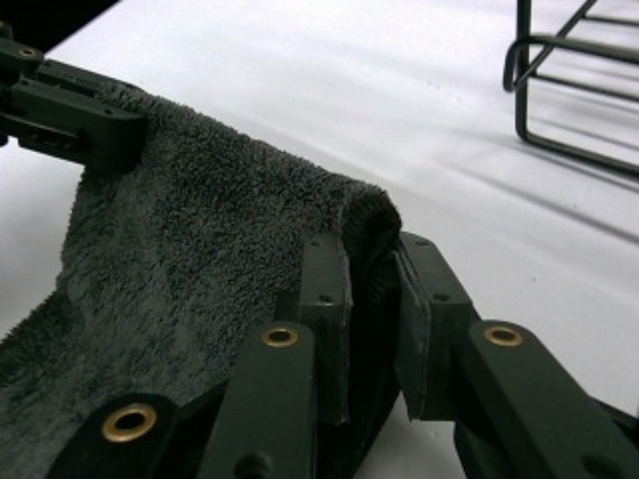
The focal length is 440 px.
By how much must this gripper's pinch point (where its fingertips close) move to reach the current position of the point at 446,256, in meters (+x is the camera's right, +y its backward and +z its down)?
(0.036, -0.047, 0.000)

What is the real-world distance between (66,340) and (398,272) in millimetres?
151

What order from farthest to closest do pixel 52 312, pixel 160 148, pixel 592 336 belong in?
pixel 52 312
pixel 160 148
pixel 592 336

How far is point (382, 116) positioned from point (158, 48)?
22.2 cm

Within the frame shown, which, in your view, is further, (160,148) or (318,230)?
(160,148)

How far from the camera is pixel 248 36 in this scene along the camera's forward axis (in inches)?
12.02

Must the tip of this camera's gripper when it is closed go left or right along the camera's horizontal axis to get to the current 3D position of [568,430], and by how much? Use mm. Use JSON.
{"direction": "right", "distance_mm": 18}

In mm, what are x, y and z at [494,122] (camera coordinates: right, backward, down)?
(77, -188, -51)

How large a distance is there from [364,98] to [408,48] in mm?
43

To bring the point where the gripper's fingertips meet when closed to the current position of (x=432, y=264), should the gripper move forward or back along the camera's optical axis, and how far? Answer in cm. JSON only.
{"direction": "back", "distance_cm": 2.3}

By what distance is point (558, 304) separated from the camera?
0.137 meters

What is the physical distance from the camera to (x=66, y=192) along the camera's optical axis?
265mm

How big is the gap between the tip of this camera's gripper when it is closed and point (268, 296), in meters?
0.027

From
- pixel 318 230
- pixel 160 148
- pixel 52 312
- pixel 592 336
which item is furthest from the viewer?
pixel 52 312

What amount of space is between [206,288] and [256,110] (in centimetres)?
14.3

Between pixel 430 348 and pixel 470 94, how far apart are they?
16.3 cm

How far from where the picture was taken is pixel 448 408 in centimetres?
7.9

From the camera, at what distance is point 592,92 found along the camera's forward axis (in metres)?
0.180

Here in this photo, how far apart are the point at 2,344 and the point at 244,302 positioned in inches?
5.18

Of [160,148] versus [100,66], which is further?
[100,66]

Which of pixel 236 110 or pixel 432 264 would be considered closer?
pixel 432 264

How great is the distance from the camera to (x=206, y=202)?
14.2cm

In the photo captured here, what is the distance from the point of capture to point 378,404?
0.094 m

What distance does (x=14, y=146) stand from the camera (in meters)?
0.324

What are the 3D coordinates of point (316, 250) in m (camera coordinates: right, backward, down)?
(-0.001, -0.094, 0.002)

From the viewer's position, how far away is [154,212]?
159mm

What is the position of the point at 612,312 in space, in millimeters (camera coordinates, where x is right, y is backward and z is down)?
(90, -130, 22)
